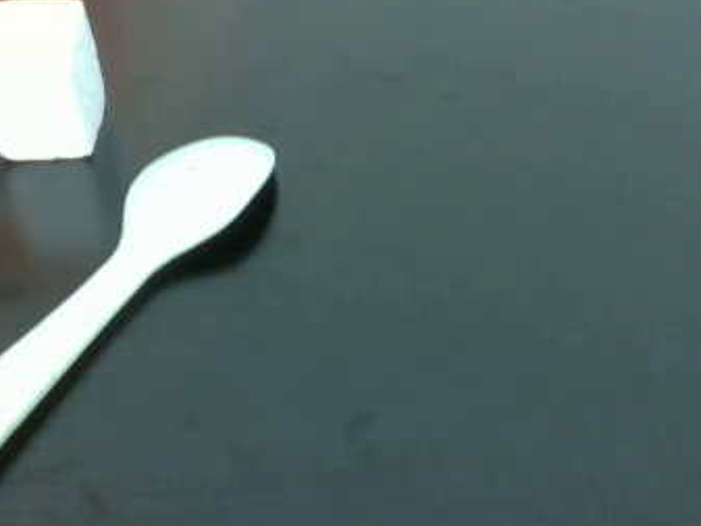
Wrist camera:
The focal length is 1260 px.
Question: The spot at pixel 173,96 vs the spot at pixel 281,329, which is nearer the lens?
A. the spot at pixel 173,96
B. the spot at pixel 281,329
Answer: B.

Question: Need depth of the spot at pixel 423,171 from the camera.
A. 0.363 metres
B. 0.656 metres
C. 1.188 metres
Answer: A.

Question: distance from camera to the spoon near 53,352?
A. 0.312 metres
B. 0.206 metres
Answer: A.

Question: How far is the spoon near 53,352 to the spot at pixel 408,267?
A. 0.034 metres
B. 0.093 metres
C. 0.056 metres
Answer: B.

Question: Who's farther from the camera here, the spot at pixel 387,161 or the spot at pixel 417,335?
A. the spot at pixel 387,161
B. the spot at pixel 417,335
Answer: A.

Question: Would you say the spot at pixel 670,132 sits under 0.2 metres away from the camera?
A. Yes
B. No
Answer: B.

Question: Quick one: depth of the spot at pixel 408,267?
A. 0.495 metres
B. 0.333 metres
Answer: B.

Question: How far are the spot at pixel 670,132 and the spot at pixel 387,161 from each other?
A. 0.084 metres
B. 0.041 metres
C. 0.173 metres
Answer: A.

